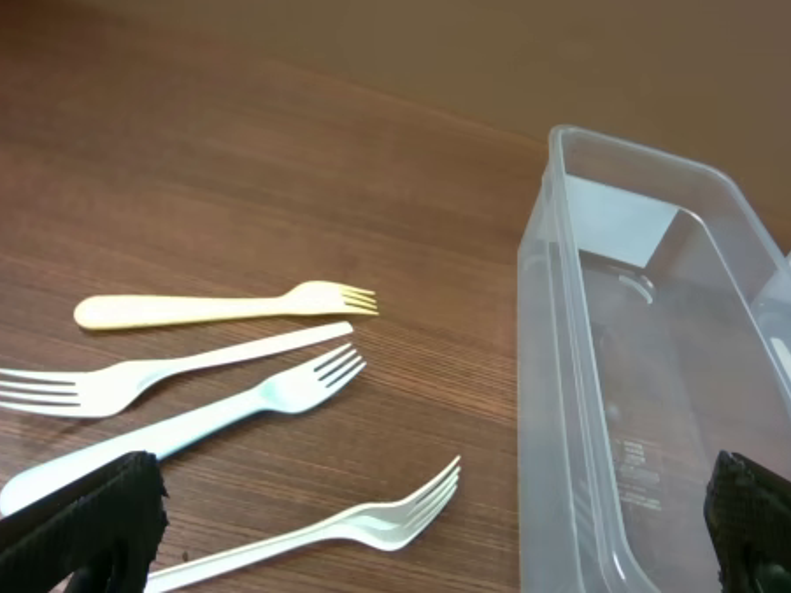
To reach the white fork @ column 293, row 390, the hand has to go left.
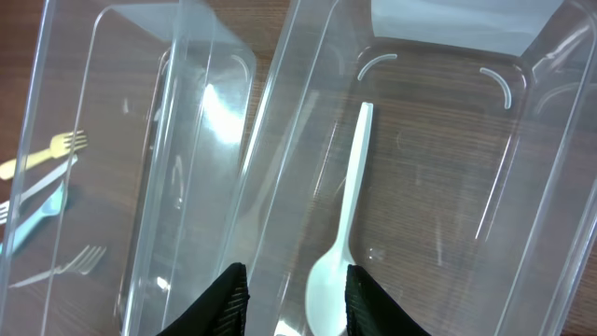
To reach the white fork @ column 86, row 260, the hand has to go left.
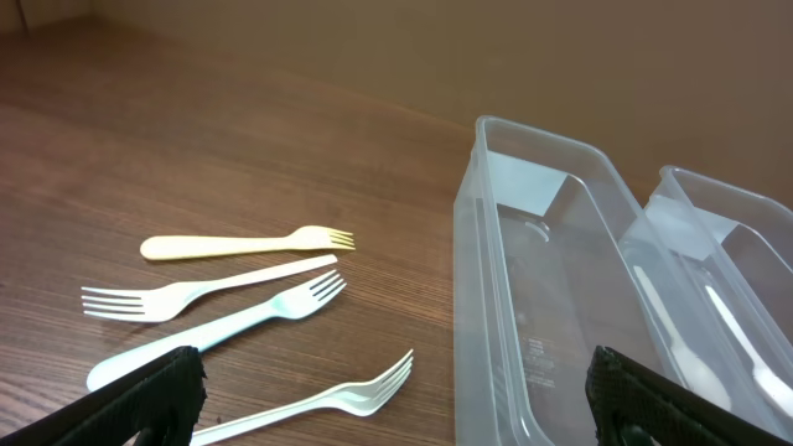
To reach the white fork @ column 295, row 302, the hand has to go left.
